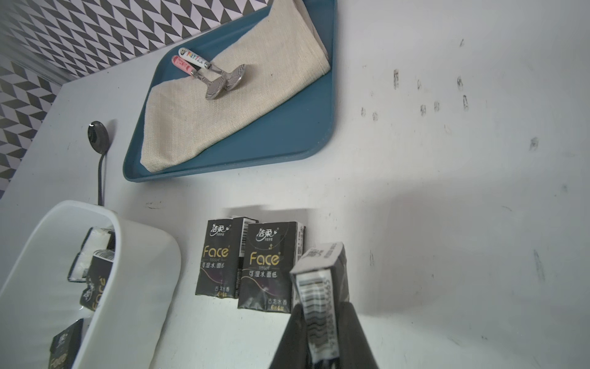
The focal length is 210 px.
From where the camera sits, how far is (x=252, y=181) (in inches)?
8.26

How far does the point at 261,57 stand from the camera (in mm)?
238

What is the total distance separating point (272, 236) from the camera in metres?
0.161

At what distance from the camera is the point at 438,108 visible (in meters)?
0.167

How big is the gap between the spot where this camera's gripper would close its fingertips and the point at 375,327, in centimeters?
7.3

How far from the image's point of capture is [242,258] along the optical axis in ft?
0.553

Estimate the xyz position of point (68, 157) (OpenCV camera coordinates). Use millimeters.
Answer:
(-429, -58, 369)

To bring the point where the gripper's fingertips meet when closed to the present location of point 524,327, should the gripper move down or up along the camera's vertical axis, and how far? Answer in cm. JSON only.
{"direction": "down", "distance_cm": 2.1}

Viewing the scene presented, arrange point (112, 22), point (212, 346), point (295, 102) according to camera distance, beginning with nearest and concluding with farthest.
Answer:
point (212, 346), point (295, 102), point (112, 22)

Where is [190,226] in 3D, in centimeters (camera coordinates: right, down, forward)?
(-12.8, 3.5, 22.4)

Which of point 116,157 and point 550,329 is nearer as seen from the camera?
point 550,329

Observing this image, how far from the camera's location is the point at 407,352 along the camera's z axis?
0.428ft

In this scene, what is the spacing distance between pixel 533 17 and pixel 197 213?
34.3 centimetres

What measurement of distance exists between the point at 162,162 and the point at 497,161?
1.044 ft

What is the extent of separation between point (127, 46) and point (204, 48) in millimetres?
253

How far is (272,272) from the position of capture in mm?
153

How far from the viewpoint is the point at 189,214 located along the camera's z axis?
0.751 ft

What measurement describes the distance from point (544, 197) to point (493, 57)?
0.110 m

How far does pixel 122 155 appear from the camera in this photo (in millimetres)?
311

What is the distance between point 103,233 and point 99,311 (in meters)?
0.089

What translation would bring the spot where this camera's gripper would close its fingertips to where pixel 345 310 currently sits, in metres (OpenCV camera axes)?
(0.014, -0.008, -0.015)

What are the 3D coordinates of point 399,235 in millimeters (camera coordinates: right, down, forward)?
(67, 29, 151)

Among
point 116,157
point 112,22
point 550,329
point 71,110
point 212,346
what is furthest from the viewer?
point 71,110

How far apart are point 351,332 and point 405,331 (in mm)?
90

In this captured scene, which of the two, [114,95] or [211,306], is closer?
[211,306]

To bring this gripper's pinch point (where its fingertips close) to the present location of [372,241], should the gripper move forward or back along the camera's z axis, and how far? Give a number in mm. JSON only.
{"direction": "forward", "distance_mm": 61}

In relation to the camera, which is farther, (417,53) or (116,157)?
(116,157)
